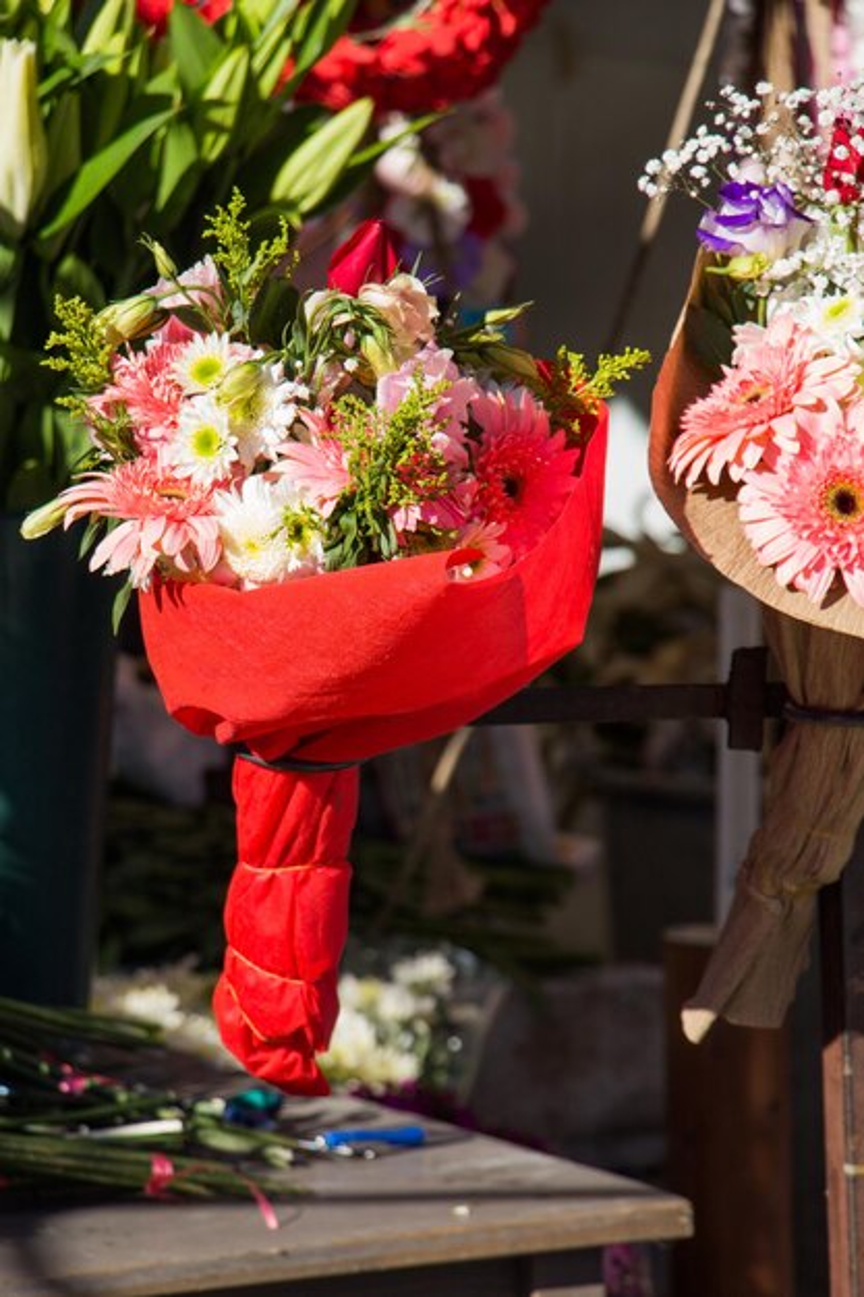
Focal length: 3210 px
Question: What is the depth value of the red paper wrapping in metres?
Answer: 1.75 meters

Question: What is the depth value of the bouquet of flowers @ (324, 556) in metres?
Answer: 1.72 meters

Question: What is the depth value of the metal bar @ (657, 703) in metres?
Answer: 1.92 meters

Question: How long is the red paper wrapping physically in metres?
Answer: 0.39 meters

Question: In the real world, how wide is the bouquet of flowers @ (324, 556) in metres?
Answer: 0.31 meters

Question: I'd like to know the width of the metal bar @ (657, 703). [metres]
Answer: 0.02 meters

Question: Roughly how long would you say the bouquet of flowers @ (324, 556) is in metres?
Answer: 0.47 meters

